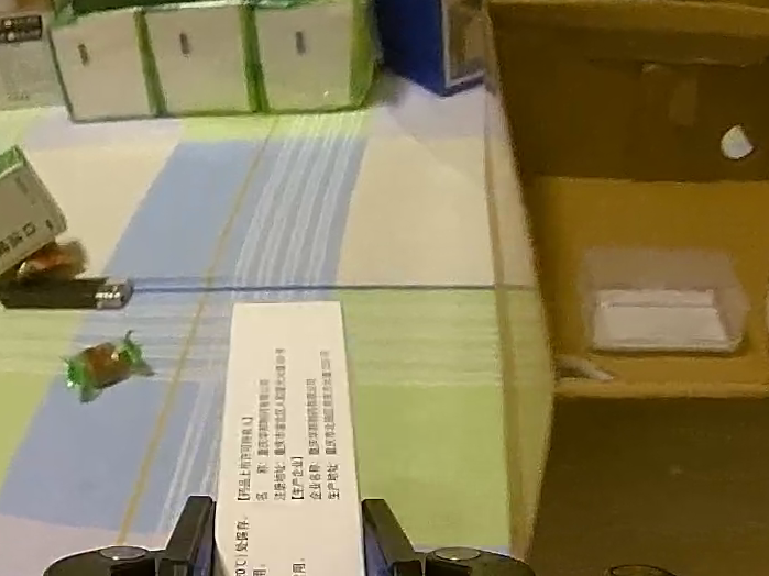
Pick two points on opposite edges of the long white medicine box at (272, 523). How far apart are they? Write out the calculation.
True size ~ 2.3 cm
Endpoints: (216, 523), (361, 523)
Apparent size = 361 - 216 = 145 px
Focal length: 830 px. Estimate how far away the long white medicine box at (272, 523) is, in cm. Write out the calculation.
Depth = focal length * true size / apparent size = 830 * 2.3 / 145 = 13.2 cm
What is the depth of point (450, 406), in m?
0.39
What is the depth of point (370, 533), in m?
0.12
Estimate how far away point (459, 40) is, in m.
0.61
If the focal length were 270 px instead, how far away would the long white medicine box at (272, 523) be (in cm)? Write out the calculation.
Depth = focal length * true size / apparent size = 270 * 2.3 / 145 = 4.3 cm
